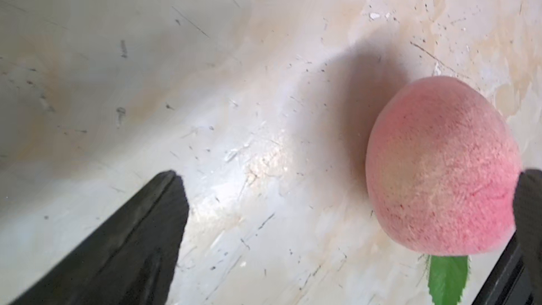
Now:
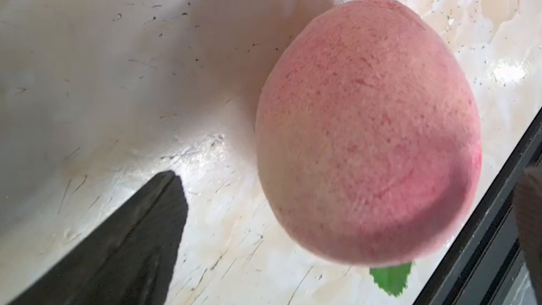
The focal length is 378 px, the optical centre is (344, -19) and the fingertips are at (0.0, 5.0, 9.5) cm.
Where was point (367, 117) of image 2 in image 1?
[464, 144]
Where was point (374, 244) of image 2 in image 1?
[467, 230]
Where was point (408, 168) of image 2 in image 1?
[490, 179]
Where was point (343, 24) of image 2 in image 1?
[436, 88]
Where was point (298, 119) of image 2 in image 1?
[419, 143]
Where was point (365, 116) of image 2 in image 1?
[463, 143]
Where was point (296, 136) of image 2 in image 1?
[418, 153]
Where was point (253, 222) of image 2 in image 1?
[342, 242]
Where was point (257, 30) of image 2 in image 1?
[360, 90]
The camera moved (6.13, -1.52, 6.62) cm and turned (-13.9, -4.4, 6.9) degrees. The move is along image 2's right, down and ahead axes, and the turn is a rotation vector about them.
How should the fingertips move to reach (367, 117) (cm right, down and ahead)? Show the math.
Same point in image 1: (464, 144)
Lens distortion: small
Corrected for the turn = (464, 144) rotated by (13.9, 4.4, -6.9) degrees = (500, 31)
Parallax in x = 500 - 367 = 133 px
Pixels from centre = 500 - 344 = 156 px
Depth = (focal length · move right - pixels from centre · move ahead) / parallax = (378 · 6.13 - 156 · 6.62) / 133 = (2317.14 - 1032.72) / 133 = 1284.42 / 133 = 9.7 cm
Right of the camera ≈ 0.6 cm
Down from the camera ≈ 3.3 cm
From the fingertips = (right, down, depth) - fingertips = (0.6, 3.3, 9.7) - (0.0, 5.0, 9.5) = (0.6, -1.7, 0.2) cm
If I closed now, would that point be between the fingertips? maybe
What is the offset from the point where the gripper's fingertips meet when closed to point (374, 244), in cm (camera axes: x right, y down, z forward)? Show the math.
Same point in image 1: (467, 230)
Lens distortion: small
Corrected for the turn = (467, 230) rotated by (13.9, 4.4, -6.9) degrees = (506, 104)
Parallax in y = 104 - 244 = -140 px
Pixels from centre = 104 - (-19) = 123 px
Depth = (focal length · move down - pixels from centre · move ahead) / parallax = (378 · (-1.52) - 123 · 6.62) / (-140) = (-574.56 - 814.26) / (-140) = -1388.82 / (-140) = 9.9 cm
Right of the camera ≈ 0.8 cm
Down from the camera ≈ 6.5 cm
From the fingertips = (right, down, depth) - fingertips = (0.8, 6.5, 9.9) - (0.0, 5.0, 9.5) = (0.8, 1.5, 0.4) cm
If I closed now, would that point be between the fingertips? maybe
